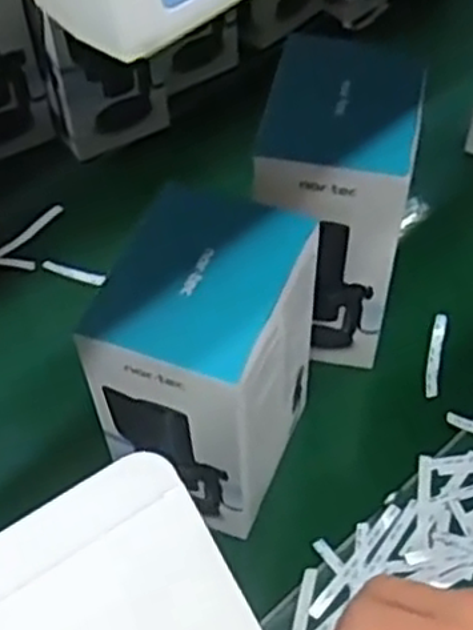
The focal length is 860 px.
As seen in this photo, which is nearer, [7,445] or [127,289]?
[127,289]

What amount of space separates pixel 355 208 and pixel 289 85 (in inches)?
4.36

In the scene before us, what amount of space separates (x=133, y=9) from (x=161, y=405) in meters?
0.423

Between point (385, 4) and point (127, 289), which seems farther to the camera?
point (385, 4)

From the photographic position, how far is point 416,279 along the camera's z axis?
1158 mm

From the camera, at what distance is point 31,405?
84.7 centimetres

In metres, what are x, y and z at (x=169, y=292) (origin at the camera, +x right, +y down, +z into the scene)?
(-0.043, -0.013, 0.573)

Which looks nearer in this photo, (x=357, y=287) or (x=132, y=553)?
(x=132, y=553)

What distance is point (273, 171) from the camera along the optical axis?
659 mm

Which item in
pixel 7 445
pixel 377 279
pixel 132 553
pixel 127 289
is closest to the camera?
pixel 132 553

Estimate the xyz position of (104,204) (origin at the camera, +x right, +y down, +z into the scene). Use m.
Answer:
(-0.142, -0.116, 0.962)

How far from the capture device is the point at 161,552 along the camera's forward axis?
383 millimetres

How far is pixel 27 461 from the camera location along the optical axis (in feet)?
2.692

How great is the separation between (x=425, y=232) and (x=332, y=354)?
38.2 centimetres

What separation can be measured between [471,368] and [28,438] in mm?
607

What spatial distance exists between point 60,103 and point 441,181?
466mm

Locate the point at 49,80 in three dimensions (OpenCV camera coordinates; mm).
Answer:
(-193, -238, 946)

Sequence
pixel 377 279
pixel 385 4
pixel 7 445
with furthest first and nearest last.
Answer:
1. pixel 385 4
2. pixel 7 445
3. pixel 377 279

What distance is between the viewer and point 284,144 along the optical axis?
660 mm

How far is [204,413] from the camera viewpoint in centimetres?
57.2

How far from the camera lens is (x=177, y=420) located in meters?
0.589

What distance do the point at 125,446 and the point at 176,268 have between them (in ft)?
0.516

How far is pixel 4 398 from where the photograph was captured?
2.798ft
